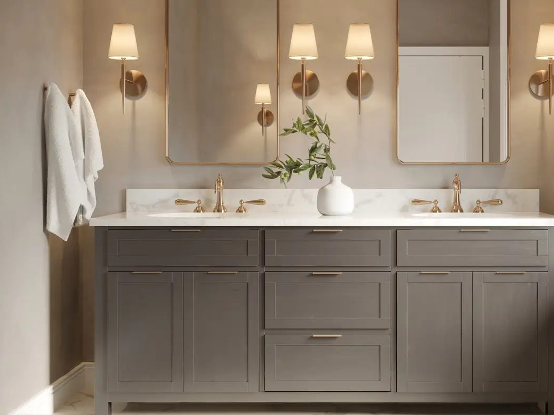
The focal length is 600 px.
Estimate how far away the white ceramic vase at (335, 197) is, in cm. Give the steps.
Endpoints: (335, 175), (335, 215)
Real span ≈ 18.4 cm
Span in pixels = 215 - 175 = 40 px
Depth = focal length * real span / span in pixels = 600 * 18.4 / 40 = 276.0 cm
